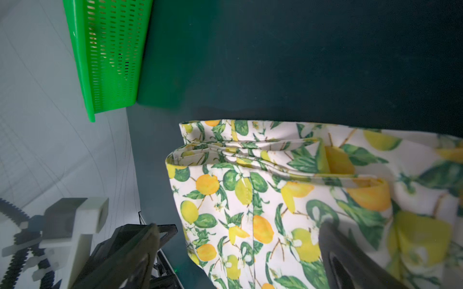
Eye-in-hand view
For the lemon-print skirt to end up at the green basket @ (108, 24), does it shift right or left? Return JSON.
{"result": "left"}
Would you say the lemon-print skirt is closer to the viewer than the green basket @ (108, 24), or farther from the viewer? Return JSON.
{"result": "closer"}
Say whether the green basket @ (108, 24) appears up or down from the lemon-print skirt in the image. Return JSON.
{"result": "up"}
